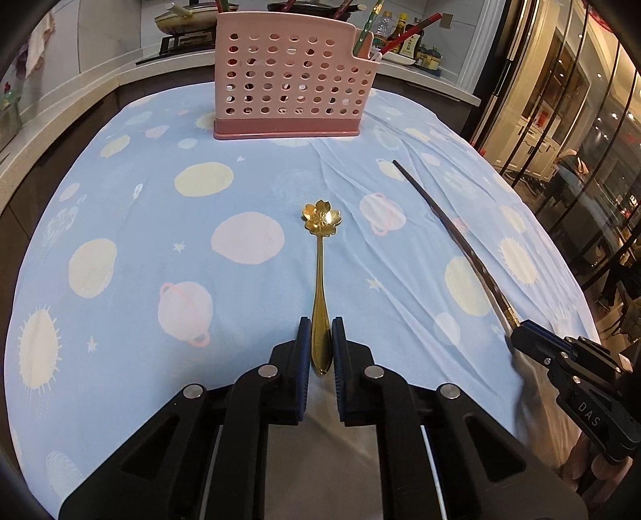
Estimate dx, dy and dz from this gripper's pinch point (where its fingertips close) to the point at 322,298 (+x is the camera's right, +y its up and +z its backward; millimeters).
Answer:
(1, 13, -10)

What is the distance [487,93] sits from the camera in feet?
2.326

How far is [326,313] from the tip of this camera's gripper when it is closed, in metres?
0.008

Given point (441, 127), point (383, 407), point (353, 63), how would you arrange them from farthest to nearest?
point (441, 127), point (353, 63), point (383, 407)

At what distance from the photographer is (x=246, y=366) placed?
111 mm

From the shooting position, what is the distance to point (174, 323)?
114 mm

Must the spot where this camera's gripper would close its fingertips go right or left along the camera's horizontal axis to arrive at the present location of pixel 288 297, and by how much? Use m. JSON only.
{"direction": "left", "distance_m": 0.018}

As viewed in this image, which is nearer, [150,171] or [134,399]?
[134,399]

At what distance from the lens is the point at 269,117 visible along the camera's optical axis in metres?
0.229

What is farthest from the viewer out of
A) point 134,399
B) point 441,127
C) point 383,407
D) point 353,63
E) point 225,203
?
point 441,127

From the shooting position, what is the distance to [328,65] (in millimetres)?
197

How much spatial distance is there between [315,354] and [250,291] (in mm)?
51

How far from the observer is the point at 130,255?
0.131 meters

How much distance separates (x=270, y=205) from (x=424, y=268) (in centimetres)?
12.3

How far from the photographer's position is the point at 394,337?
13.4 centimetres

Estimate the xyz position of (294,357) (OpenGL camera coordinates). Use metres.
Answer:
(-0.010, -0.037, -0.088)

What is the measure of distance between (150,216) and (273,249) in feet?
0.339

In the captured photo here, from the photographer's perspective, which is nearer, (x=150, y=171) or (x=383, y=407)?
(x=383, y=407)

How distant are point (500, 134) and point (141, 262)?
2581 millimetres

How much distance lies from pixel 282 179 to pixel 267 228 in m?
0.059

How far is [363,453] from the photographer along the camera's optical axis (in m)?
0.092

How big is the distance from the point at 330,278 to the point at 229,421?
10.7cm

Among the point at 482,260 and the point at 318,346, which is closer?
the point at 318,346

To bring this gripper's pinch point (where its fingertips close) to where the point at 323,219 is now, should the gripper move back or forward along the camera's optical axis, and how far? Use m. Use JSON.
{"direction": "forward", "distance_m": 0.041}

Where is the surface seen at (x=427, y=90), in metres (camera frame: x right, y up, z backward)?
(0.386, 0.616, -0.681)

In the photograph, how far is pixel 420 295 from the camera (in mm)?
155

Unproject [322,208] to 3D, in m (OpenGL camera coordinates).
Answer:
(0.001, 0.037, -0.176)
